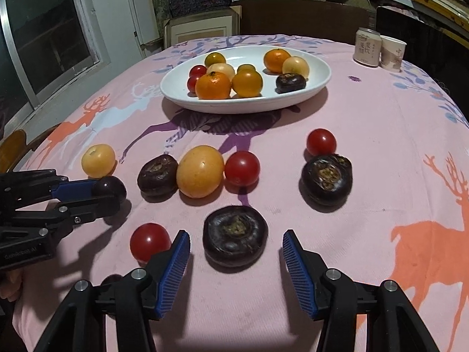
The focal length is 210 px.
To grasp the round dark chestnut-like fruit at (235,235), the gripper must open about 40 mm.
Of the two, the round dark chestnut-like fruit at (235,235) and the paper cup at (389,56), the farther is the paper cup.
